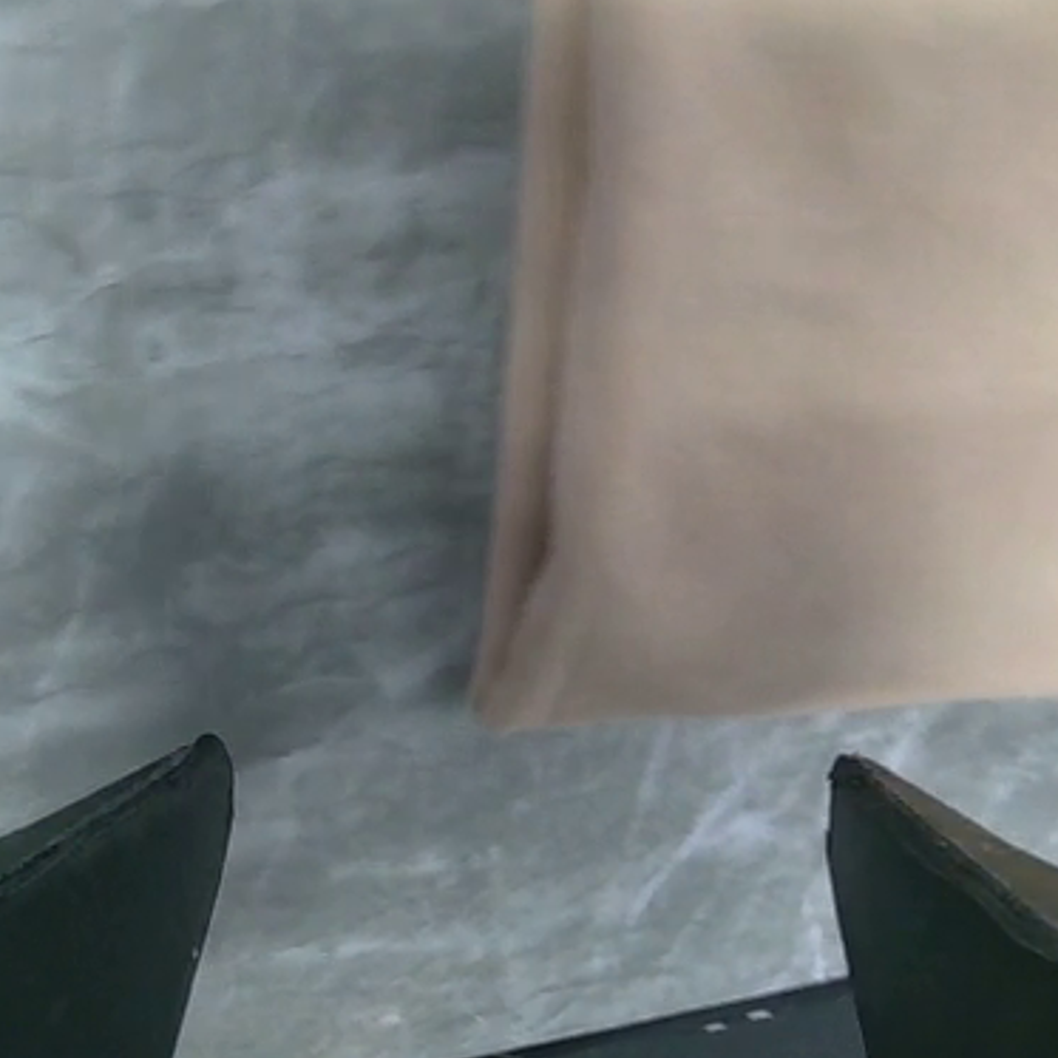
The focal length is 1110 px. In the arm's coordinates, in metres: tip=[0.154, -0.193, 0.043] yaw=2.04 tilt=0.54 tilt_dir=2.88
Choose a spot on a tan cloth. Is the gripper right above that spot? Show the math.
Tan cloth: pixel (999, 316)
Where the gripper would land: (453, 655)
Gap right in the image: about 0.093 m
Gap up in the image: about 0.048 m
Image right, in the arm's axes = (cos(yaw), sin(yaw)) = (cos(2.04), sin(2.04)) = (-0.452, 0.892)
Image up, in the arm's axes = (-sin(yaw), cos(yaw)) = (-0.892, -0.452)
Move = gap right * image right + gap up * image up = 0.093 * (-0.452, 0.892) + 0.048 * (-0.892, -0.452) = (-0.085, 0.061) m
Target = tip + move = (0.154, -0.193) + (-0.085, 0.061) = (0.069, -0.132) m
Distance to move = sqrt((-0.085)^2 + 0.061^2) = 0.105 m
Lined up (within 0.02 m)? 0.105 >= 0.02, so no
